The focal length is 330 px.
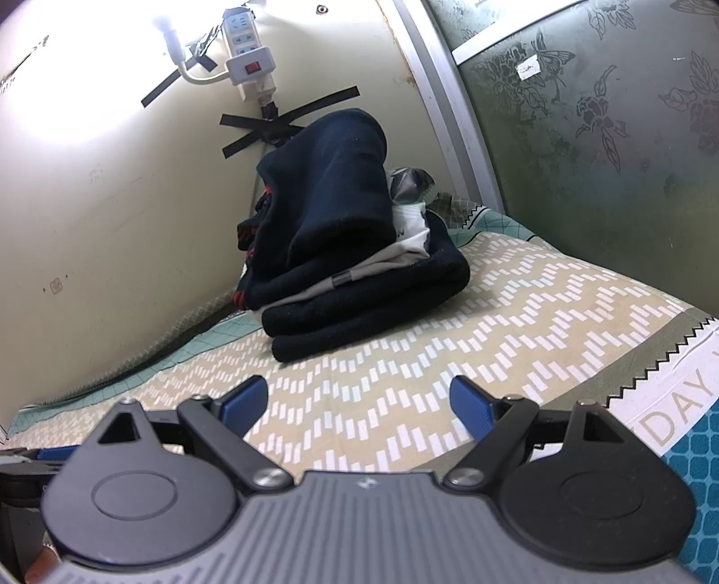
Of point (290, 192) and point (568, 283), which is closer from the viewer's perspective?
point (568, 283)

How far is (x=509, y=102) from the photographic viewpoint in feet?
1.058

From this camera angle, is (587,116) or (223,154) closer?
(587,116)

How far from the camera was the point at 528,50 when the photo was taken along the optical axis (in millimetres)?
241

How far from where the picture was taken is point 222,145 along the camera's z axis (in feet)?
1.281

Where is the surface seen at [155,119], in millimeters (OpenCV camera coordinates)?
(-304, -259, 340)

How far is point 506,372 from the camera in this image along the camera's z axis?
17.3cm

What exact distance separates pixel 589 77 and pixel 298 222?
0.986ft

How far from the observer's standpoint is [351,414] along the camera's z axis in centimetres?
19.3

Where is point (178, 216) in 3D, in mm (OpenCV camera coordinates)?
(-277, -126, 406)

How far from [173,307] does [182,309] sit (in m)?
0.017

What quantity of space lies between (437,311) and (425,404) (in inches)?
3.93

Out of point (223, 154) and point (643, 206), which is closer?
point (643, 206)

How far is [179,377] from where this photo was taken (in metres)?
0.336

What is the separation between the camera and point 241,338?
0.374 metres

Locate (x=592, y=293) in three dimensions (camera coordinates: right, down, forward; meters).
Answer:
(0.152, -0.008, 0.195)

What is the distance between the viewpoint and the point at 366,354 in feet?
0.804

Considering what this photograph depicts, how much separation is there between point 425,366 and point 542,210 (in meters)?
0.292

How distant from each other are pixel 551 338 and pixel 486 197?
0.339 m

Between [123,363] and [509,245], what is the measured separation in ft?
2.082

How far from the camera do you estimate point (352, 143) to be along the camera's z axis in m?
0.277
